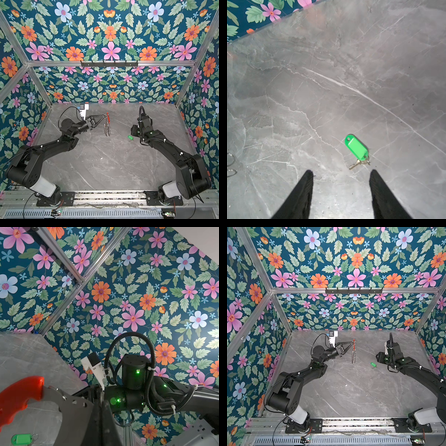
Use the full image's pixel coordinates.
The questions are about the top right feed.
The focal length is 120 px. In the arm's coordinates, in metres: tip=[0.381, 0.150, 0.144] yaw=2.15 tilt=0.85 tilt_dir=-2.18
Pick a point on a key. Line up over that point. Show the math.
Key: at (356, 149)
Spot straight below the gripper: (368, 160)
Error right in the image: about -0.018 m
Error up in the image: about 0.016 m
Image right, in the arm's axes = (cos(yaw), sin(yaw)) = (cos(2.15), sin(2.15)) = (-0.547, 0.837)
Image up, in the arm's axes = (-sin(yaw), cos(yaw)) = (-0.837, -0.547)
Move = error right * image right + error up * image up = -0.018 * (-0.547, 0.837) + 0.016 * (-0.837, -0.547) = (-0.004, -0.024) m
Goal = tip + move = (0.381, 0.150) + (-0.004, -0.024) = (0.377, 0.126) m
Distance to move = sqrt((-0.004)^2 + (-0.024)^2) = 0.024 m
Already lined up (within 0.02 m)? 0.024 >= 0.02, so no
